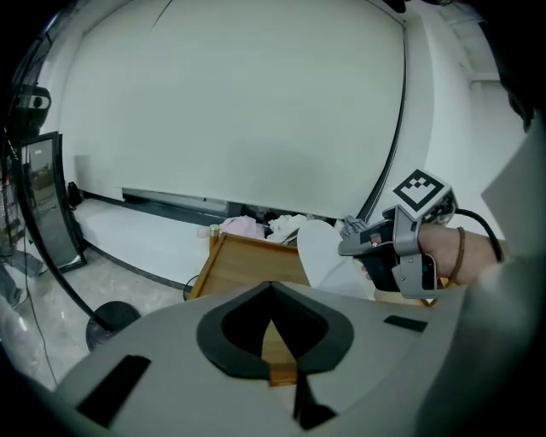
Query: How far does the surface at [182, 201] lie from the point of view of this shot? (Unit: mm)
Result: 898 mm
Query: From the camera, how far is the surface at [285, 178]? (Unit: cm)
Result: 64.9 cm
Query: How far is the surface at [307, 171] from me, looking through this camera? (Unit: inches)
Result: 25.1 in
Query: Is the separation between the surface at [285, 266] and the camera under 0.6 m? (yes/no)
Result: yes
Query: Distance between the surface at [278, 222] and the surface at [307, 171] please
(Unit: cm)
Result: 31.7 cm
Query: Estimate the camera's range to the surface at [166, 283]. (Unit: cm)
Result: 68.8 cm
